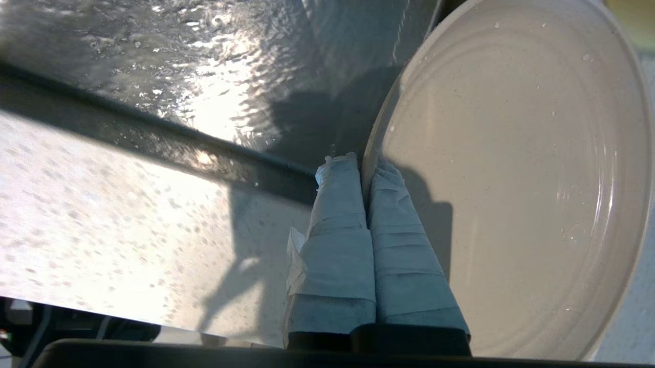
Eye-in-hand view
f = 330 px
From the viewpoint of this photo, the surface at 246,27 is two hundred sixteen millimetres away.
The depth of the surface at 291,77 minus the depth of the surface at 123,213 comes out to thirty-five millimetres.
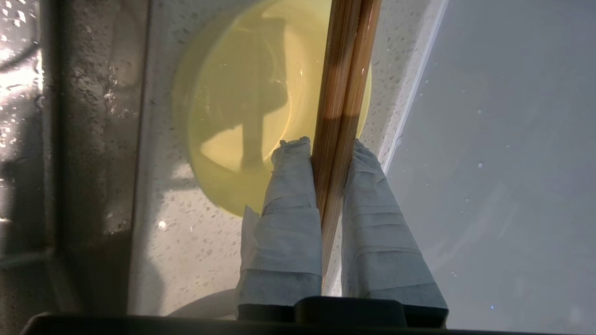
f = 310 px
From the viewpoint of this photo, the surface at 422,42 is two hundred sixty millimetres away.
